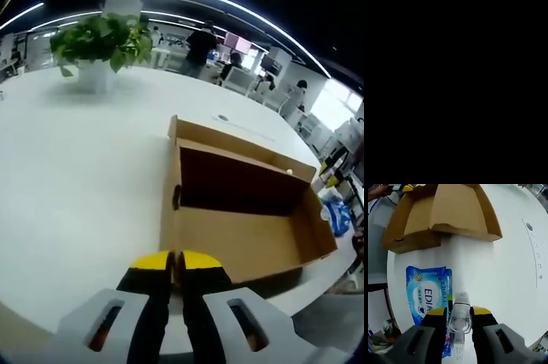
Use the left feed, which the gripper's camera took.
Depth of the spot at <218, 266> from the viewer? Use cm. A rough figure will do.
8
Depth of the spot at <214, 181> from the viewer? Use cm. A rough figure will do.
23
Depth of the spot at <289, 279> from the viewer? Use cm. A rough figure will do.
20
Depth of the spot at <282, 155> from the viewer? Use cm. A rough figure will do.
36
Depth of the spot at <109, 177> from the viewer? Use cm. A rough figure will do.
24
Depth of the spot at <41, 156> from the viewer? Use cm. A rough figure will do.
22
